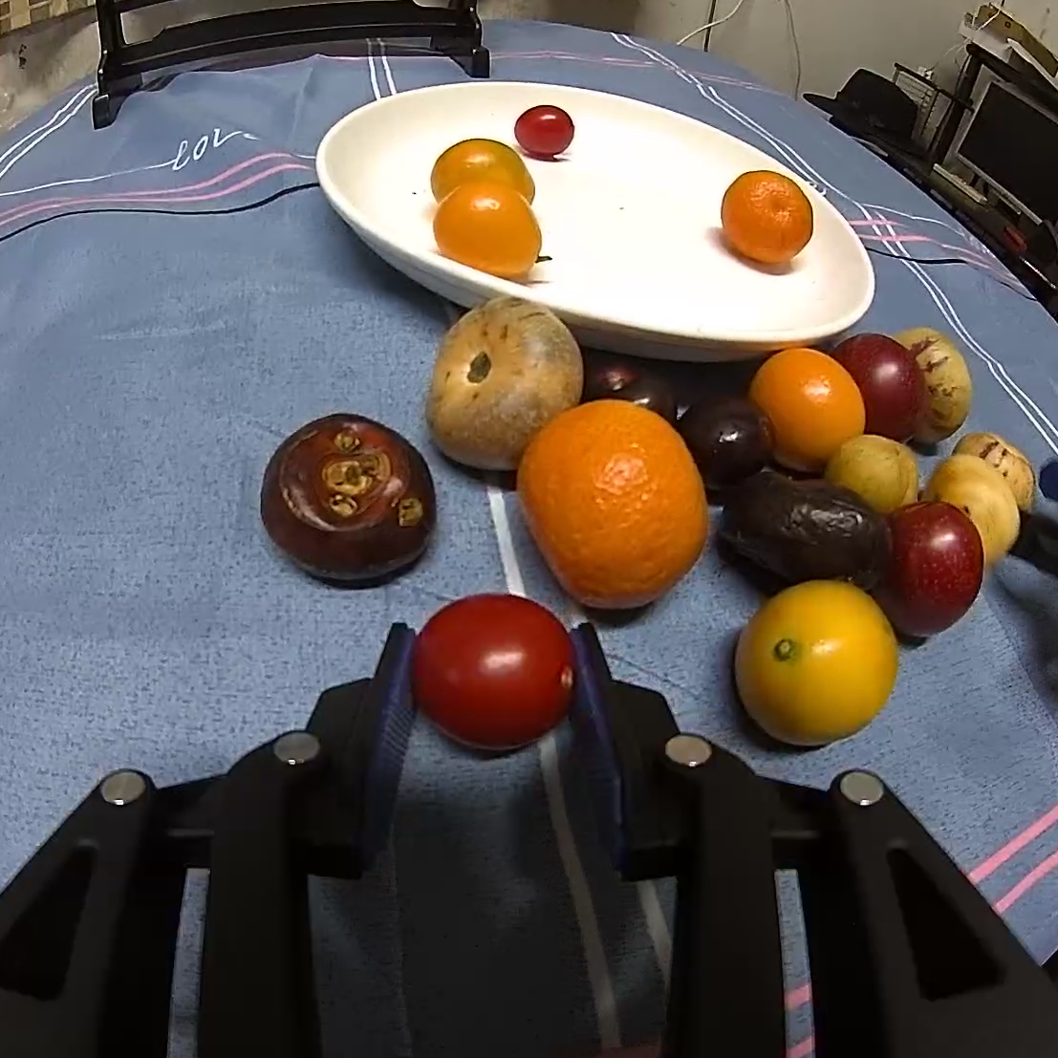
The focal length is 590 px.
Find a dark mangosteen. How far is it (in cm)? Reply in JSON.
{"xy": [349, 501], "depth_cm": 12.9}
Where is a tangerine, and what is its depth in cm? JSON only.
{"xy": [768, 216], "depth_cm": 21.9}
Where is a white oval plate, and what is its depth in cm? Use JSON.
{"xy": [681, 303], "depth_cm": 21.5}
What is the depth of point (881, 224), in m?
0.312
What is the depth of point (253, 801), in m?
0.064
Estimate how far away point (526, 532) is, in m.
0.151
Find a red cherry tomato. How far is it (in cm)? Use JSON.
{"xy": [494, 683], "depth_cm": 10.0}
